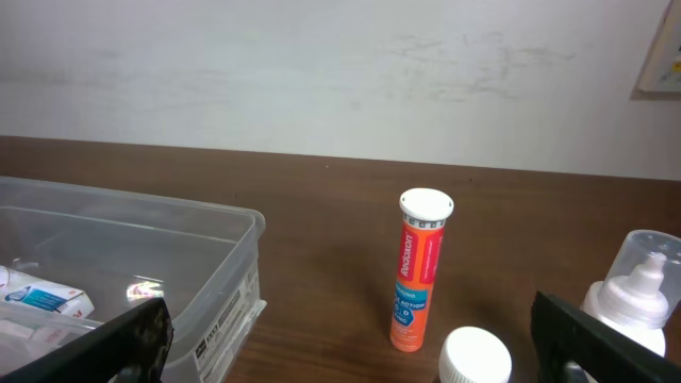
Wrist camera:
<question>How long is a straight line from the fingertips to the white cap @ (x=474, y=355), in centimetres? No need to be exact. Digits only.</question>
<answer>9</answer>
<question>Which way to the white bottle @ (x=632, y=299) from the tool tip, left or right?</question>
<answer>right</answer>
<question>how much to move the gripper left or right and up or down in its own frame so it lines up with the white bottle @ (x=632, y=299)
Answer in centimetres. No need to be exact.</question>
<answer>right: 16 and down: 6</answer>
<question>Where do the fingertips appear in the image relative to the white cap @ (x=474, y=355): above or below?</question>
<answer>above</answer>
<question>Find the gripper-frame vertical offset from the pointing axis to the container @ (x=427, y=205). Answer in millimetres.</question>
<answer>down: 29</answer>
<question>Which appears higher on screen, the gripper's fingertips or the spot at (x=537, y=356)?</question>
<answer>the gripper's fingertips</answer>
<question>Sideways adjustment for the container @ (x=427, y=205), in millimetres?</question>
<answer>right: 56</answer>
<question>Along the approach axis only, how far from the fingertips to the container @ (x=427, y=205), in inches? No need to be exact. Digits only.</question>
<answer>5</answer>
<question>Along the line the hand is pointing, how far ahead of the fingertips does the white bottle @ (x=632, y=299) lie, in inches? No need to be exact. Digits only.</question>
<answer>3</answer>
